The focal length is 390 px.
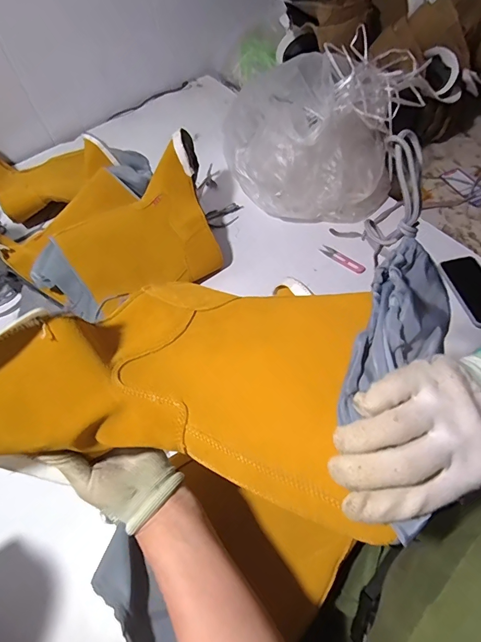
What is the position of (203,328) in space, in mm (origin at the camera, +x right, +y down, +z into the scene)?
(-34, 7, 354)

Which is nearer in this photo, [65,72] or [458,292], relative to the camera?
[458,292]

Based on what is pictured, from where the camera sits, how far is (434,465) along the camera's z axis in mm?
218

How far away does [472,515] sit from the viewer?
286mm

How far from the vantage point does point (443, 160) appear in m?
1.052

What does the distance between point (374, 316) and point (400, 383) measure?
7.4 centimetres

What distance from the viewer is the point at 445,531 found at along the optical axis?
0.990ft

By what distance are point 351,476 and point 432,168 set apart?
1.038 metres

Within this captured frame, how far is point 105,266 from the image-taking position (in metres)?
0.719

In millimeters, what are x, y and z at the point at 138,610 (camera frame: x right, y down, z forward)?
(-102, 290, 389)

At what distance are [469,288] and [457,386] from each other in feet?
1.962

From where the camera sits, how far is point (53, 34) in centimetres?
113.9

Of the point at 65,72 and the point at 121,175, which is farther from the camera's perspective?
the point at 65,72

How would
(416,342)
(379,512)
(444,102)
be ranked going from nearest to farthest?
(379,512), (416,342), (444,102)

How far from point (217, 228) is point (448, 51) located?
0.648 metres

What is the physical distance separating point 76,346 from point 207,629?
235mm

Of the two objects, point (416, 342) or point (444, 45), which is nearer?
point (416, 342)

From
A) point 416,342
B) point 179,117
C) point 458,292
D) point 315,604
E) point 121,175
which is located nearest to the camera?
point 416,342

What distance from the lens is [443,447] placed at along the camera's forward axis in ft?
0.723

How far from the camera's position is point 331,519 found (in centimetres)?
25.6

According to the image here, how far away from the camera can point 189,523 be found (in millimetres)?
337

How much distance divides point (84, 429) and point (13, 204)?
2.489 ft

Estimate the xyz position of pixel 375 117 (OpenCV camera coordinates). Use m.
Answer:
(0.269, -0.406, 0.775)
